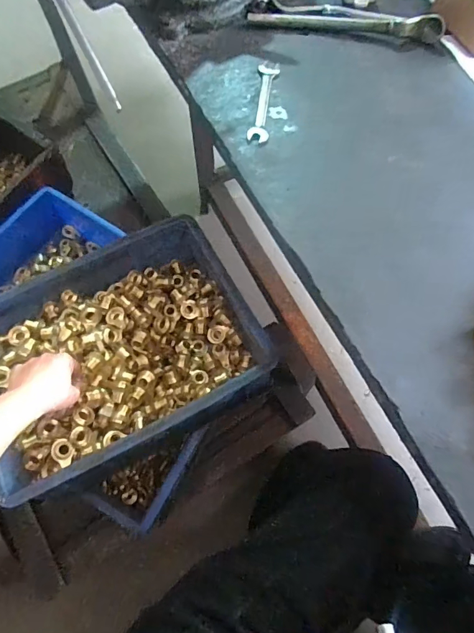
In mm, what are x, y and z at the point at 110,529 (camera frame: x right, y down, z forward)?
(-234, 393, 789)

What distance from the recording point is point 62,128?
3.766 ft

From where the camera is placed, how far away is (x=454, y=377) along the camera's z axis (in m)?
0.425

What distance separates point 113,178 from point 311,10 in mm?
651

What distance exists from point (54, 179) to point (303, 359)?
69.3 centimetres

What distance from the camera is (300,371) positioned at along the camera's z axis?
87.6 centimetres

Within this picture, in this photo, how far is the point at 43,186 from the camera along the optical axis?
94.9 cm

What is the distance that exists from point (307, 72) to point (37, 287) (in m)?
0.523

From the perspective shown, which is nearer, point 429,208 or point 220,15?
point 429,208

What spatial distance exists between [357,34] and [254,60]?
0.517ft

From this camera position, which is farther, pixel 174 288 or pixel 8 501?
pixel 174 288

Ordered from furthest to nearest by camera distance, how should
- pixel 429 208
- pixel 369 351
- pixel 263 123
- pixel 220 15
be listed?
pixel 220 15, pixel 263 123, pixel 429 208, pixel 369 351

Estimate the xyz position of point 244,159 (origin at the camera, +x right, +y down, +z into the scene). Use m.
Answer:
(0.010, -0.197, 0.534)

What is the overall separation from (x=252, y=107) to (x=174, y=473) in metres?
0.557

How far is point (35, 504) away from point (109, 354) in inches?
13.75

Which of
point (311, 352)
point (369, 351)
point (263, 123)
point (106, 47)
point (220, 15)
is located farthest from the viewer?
point (106, 47)

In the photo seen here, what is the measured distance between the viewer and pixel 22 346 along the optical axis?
649mm

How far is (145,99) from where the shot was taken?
4.905 ft

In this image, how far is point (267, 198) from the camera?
20.09 inches

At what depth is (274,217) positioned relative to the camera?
1.641 ft

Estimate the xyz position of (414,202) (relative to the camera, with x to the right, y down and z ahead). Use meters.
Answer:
(0.213, -0.136, 0.513)

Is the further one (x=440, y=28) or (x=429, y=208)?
(x=440, y=28)

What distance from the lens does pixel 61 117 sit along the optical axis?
115.0 centimetres
